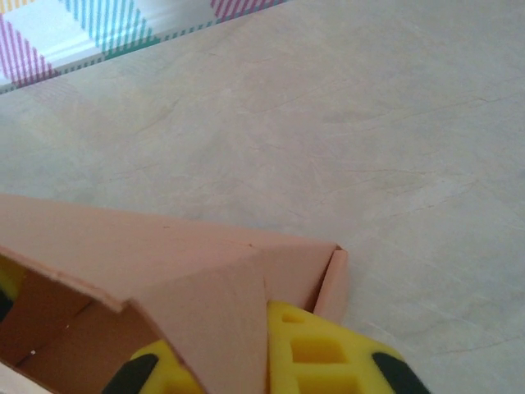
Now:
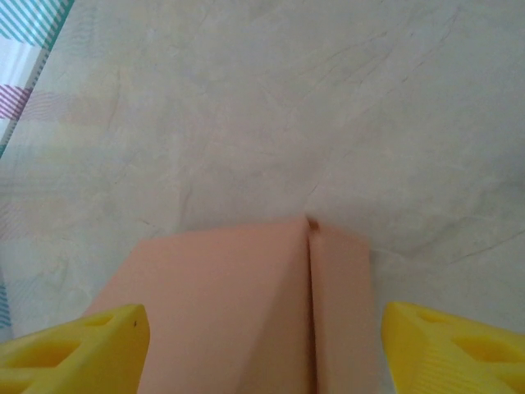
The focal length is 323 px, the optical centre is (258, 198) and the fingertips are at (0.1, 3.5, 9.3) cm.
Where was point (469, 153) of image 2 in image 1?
[467, 272]
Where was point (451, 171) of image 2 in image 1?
[450, 279]
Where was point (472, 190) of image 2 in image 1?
[463, 298]
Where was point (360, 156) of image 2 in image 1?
[380, 245]
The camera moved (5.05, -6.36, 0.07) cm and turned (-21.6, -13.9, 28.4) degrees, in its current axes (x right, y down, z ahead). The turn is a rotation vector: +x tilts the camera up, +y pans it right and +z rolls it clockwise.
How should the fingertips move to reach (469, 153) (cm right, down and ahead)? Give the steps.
Same point in image 1: (467, 272)
Lens distortion: small
Without the rotation = (467, 272) rotated by (21.6, 13.9, -28.4) degrees = (596, -9)
Shift in y = -9 - 153 = -162 px
Pixels from centre = -9 - 198 = -207 px
Depth = (focal length · move down - pixels from centre · move ahead) / shift = (323 · (-6.36) - (-207) · 0.07) / (-162) = (-2054.28 - (-14.49)) / (-162) = -2039.79 / (-162) = 12.6 cm
Right of the camera = (x - centre x) · depth / focal length = (469 - 258) · 12.6 / 323 = 8.2 cm
Down from the camera = (y - centre y) · depth / focal length = (153 - 198) · 12.6 / 323 = -1.8 cm
From the fingertips = (right, down, depth) - fingertips = (8.2, -1.8, 12.6) - (0.1, 3.5, 9.3) = (8.1, -5.3, 3.3) cm
Between the fingers? no
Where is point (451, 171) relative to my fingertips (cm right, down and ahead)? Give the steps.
Same point in image 1: (450, 279)
Lens distortion: small
Without the rotation = (450, 279) rotated by (21.6, 13.9, -28.4) degrees = (573, 14)
Shift in y = 14 - 171 = -157 px
Pixels from centre = 14 - 198 = -184 px
Depth = (focal length · move down - pixels from centre · move ahead) / shift = (323 · (-6.36) - (-184) · 0.07) / (-157) = (-2054.28 - (-12.88)) / (-157) = -2041.4 / (-157) = 13.0 cm
Right of the camera = (x - centre x) · depth / focal length = (451 - 258) · 13.0 / 323 = 7.8 cm
Down from the camera = (y - centre y) · depth / focal length = (171 - 198) · 13.0 / 323 = -1.1 cm
From the fingertips = (right, down, depth) - fingertips = (7.8, -1.1, 13.0) - (0.1, 3.5, 9.3) = (7.7, -4.6, 3.7) cm
Between the fingers? no
